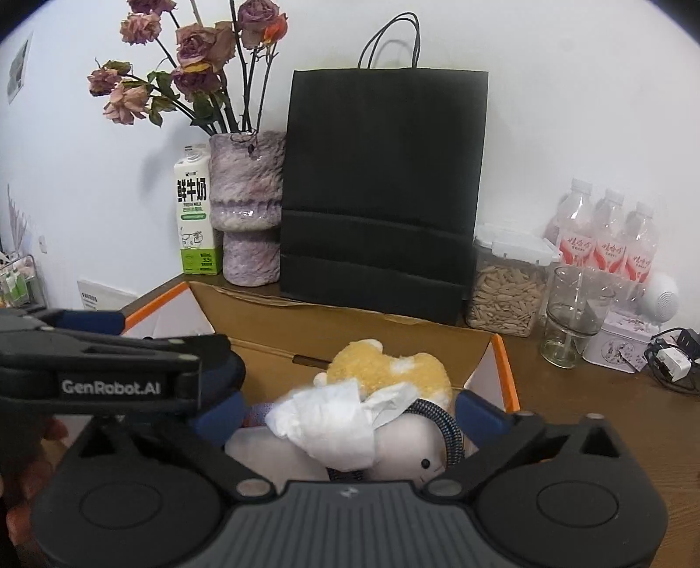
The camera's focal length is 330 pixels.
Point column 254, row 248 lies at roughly 47 cm from the camera.
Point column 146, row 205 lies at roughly 64 cm from the camera.
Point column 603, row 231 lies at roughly 35 cm from the camera.
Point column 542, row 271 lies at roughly 35 cm from the camera.
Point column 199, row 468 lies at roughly 6 cm from the camera.
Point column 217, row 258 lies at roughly 53 cm from the camera.
